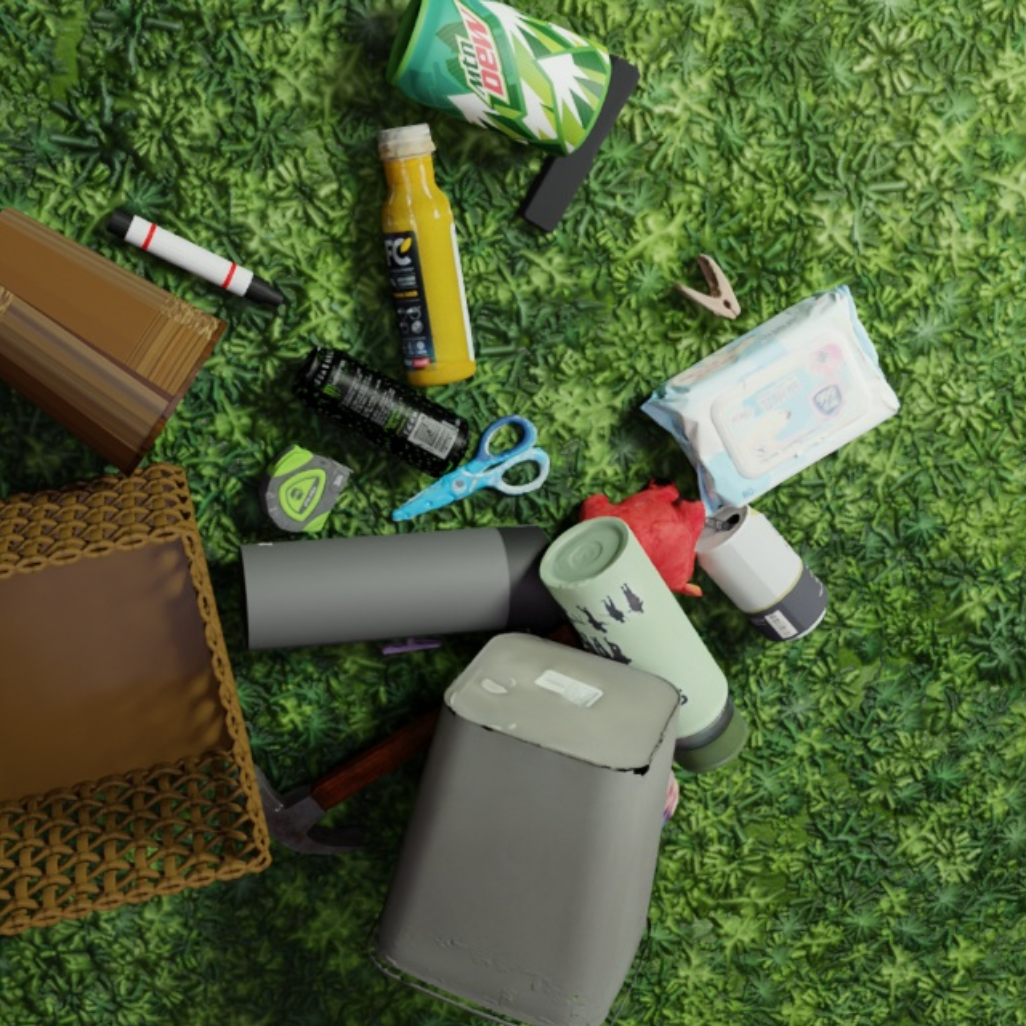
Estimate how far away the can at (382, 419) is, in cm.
112.1
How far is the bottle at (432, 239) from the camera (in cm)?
109.4
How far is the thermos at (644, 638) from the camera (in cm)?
114.8
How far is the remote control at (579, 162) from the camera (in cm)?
110.9
